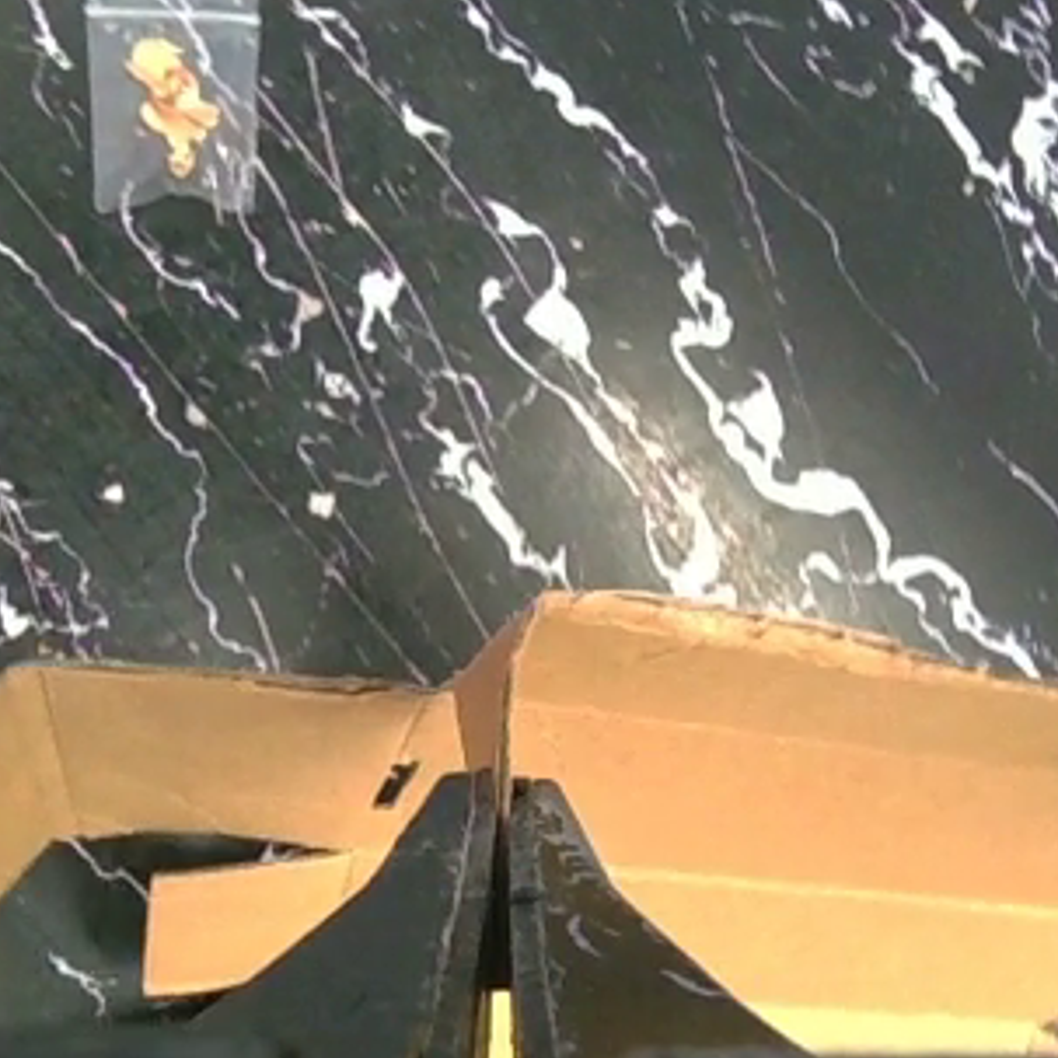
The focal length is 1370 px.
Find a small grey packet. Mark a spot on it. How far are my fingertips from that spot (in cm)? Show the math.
Where the fingertips would meet: pixel (497, 800), depth: about 14.9 cm
Small grey packet: pixel (172, 33), depth: about 32.9 cm
Ahead = object depth - fingertip depth = 32.9 - 14.9 = 18.0 cm
Right of the fingertips: about -8.1 cm
Down from the fingertips: about -16.3 cm
Total distance = sqrt(ahead^2 + right^2 + down^2) = sqrt(18.0^2 + (-8.1)^2 + (-16.3)^2) = 25.6 cm
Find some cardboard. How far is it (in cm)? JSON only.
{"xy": [902, 846], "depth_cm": 22.7}
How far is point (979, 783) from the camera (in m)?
0.194
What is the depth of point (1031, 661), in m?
0.395
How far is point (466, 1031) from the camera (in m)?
0.078
